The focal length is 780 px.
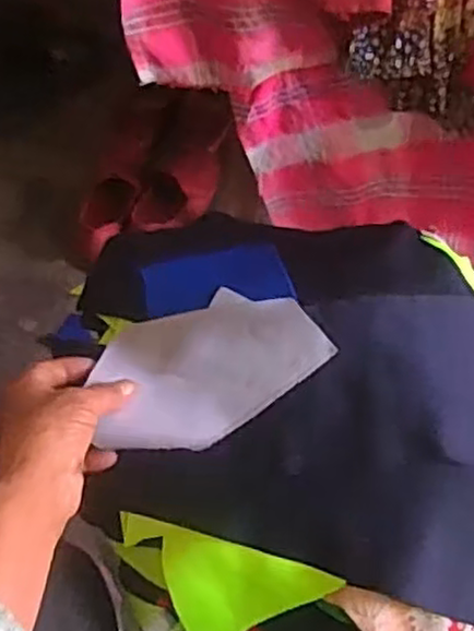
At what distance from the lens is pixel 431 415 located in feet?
1.71

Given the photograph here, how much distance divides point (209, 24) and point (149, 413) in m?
0.47

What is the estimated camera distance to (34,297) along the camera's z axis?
3.546ft

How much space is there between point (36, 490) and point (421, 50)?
0.60 meters

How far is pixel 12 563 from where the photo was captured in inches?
15.82

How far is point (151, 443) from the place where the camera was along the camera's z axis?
506mm

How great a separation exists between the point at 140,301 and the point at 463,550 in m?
0.28

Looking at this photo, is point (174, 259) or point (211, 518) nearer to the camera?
point (211, 518)

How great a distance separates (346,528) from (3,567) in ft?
0.69

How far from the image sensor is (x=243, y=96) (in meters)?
0.88

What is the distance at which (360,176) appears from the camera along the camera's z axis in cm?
98.4

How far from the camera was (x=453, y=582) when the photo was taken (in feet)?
1.66

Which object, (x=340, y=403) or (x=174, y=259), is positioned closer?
(x=340, y=403)

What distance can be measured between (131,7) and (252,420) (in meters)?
0.49

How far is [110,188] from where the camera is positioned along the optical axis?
3.729ft

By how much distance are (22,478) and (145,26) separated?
56.5cm

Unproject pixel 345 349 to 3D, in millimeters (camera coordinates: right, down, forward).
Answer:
(74, 23, 532)

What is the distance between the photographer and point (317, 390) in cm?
52.2

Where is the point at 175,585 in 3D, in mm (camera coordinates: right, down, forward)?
(-39, 173, 501)

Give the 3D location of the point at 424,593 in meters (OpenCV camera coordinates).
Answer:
(0.120, 0.177, 0.498)
